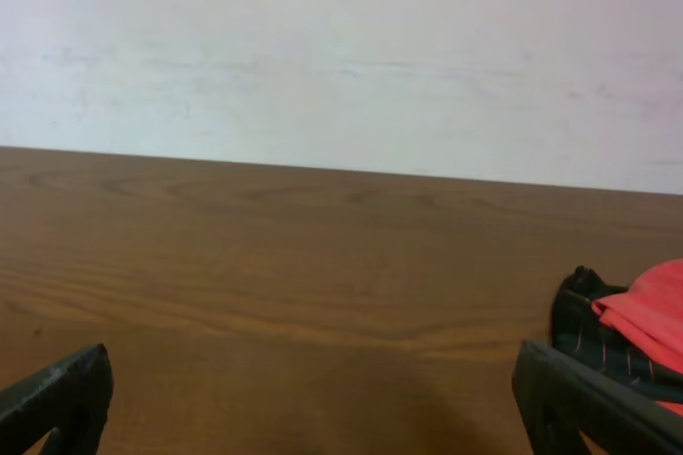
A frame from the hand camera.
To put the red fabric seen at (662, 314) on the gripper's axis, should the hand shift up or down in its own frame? In the tool frame, the vertical direction toward the red fabric seen at (662, 314) is down.
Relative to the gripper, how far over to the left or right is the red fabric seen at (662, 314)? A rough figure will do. Measured sideways from the fingers, the position of the red fabric seen at (662, 314) is 28 centimeters to the right.
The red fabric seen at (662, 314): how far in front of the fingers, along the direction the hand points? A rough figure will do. For the fingertips to be even with the red fabric seen at (662, 314), the arm must advance 19 centimeters.
